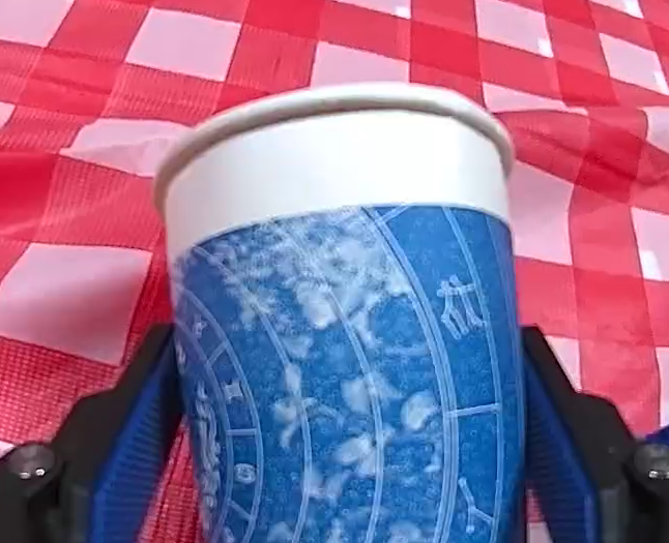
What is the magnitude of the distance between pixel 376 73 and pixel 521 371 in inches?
5.77

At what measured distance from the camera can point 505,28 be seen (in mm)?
245

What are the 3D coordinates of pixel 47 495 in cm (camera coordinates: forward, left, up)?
(7.5, 3.8, -3.1)

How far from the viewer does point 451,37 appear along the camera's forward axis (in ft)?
0.767

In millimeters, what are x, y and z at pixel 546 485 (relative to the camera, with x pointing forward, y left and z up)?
(92, -33, -35)

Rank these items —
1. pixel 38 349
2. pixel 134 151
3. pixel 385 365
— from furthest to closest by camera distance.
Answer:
pixel 134 151 > pixel 38 349 > pixel 385 365

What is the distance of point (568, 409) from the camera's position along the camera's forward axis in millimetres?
91

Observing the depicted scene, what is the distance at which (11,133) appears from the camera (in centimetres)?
16.1

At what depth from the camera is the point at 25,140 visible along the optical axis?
0.159 m

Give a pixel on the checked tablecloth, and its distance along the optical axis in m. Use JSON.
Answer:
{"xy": [47, 9], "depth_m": 0.194}

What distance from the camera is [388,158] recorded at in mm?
86

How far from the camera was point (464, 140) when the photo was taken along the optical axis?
0.298 feet

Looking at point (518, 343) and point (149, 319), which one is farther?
point (149, 319)

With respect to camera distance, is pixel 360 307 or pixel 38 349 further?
pixel 38 349

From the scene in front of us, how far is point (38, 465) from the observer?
7.8 cm

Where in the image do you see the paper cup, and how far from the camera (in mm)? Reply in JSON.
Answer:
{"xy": [344, 382], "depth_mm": 81}

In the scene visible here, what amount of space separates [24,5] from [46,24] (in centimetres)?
1.5

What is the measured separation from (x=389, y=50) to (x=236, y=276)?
0.160 metres
